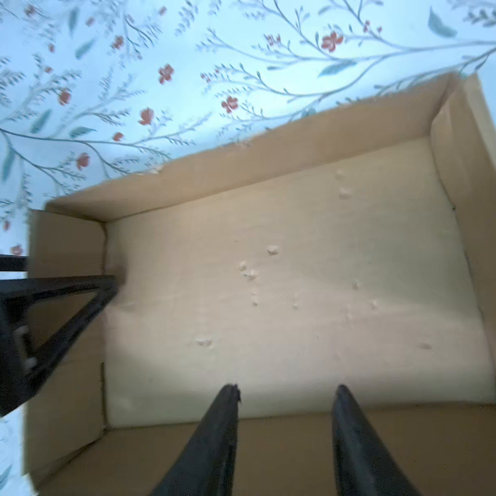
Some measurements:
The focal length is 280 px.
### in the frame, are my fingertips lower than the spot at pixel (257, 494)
no

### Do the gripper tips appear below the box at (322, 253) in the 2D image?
yes

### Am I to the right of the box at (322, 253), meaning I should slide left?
no

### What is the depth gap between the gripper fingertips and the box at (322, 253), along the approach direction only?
about 10.5 cm

